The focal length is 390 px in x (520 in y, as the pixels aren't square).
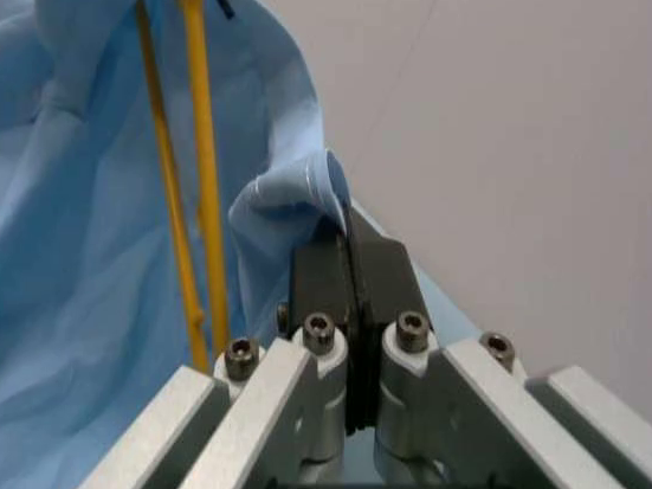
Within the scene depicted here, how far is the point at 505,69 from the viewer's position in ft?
1.818

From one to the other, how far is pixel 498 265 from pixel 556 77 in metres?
0.202

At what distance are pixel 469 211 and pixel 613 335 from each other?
207mm

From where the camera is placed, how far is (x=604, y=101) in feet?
1.635

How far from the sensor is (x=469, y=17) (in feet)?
1.892

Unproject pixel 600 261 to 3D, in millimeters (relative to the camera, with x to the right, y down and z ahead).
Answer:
(345, 15, 502)

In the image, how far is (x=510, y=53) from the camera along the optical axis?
0.550 meters

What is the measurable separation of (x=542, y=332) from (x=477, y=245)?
119 millimetres

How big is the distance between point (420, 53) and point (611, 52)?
243mm

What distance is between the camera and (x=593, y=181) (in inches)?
19.89

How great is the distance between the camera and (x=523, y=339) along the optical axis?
1.785 ft

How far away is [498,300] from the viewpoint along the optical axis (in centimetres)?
55.9

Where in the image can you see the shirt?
(296, 205)

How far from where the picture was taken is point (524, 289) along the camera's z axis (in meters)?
0.544

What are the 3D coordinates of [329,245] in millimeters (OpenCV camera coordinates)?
(1, 0, 122)
